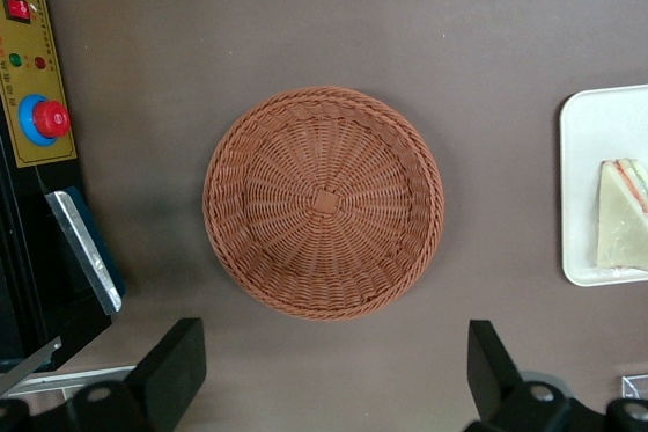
A card covers exactly one half of the image, left or right. Which half must it be if the sandwich is showing? -> left
A vertical line starts at the photo's centre and slides sideways. To cross the sandwich before reaching a side edge, which way should it slide, right or left? -> right
